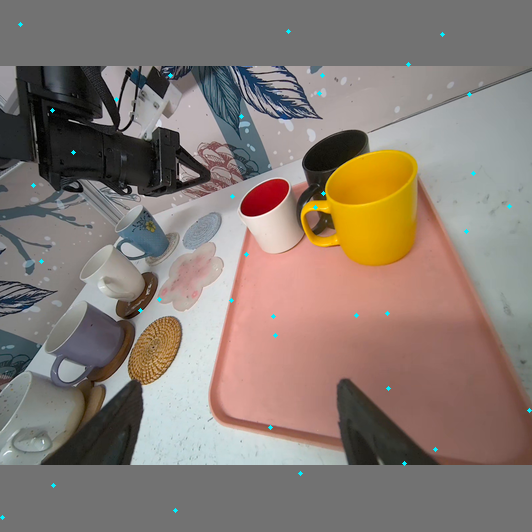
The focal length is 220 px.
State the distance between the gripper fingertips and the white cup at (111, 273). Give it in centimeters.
40.6 cm
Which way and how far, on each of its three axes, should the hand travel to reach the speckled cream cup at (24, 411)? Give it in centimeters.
left by 28.0 cm; down by 20.9 cm; forward by 12.1 cm
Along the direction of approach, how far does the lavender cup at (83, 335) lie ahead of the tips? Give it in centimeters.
21.0 cm
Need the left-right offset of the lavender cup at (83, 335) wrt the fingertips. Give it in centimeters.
left by 24.5 cm
